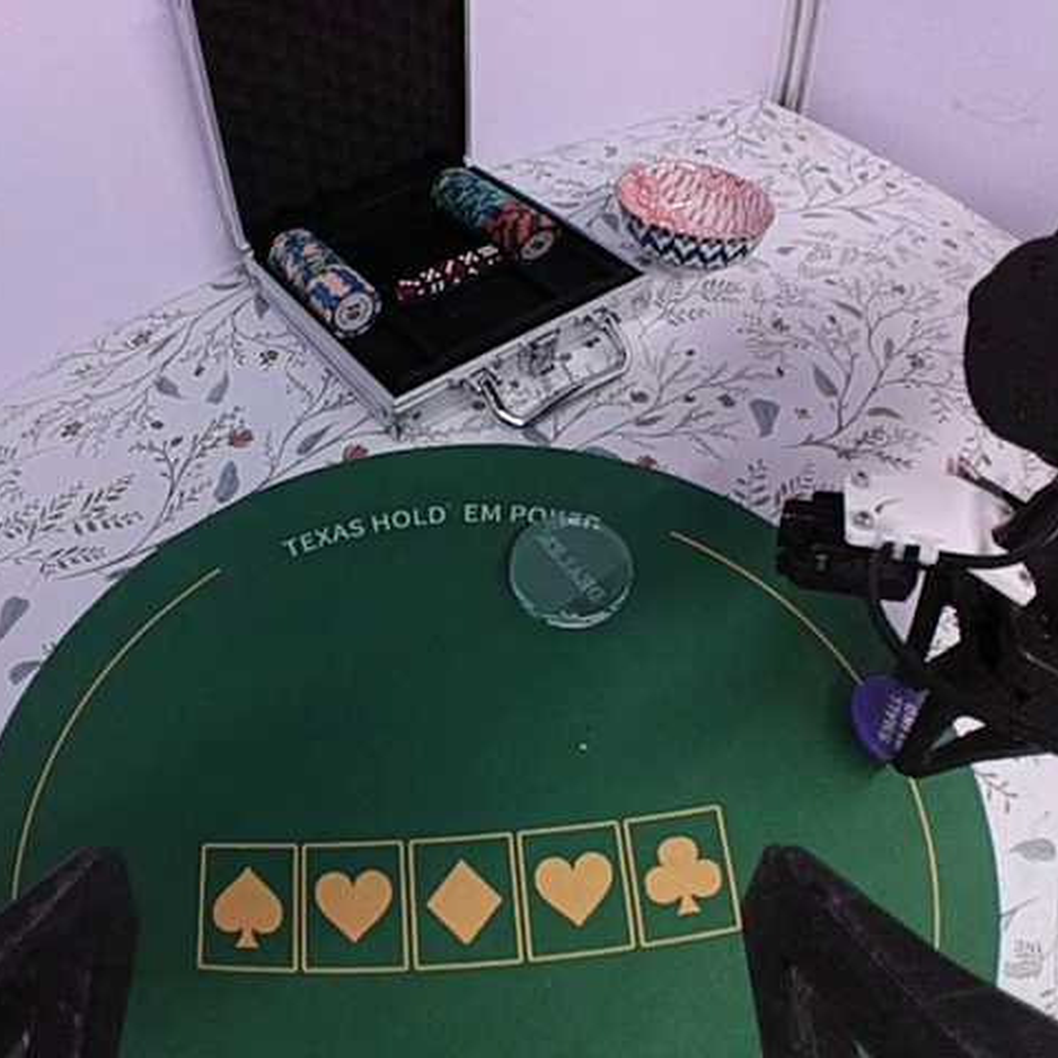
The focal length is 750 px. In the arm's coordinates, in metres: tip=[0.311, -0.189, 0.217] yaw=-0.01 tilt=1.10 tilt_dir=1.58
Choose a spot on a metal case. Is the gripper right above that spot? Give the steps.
Metal case: pixel (569, 353)
Where the gripper would land: (468, 973)
Gap right in the picture ≈ 0.072 m
Gap up in the picture ≈ 0.343 m
Picture right, in the arm's axes = (cos(yaw), sin(yaw)) = (cos(-0.01), sin(-0.01)) = (1.000, -0.010)
Picture up, in the arm's axes = (-sin(yaw), cos(yaw)) = (0.010, 1.000)
Move = gap right · picture right + gap up · picture up = 0.072 · (1.000, -0.010) + 0.343 · (0.010, 1.000) = (0.075, 0.342) m
New position = tip + move = (0.311, -0.189) + (0.075, 0.342) = (0.386, 0.153) m
Distance to move = √(0.075² + 0.342²) = 0.350 m
Lined up (within 0.02 m)? 0.350 ≥ 0.02, so no
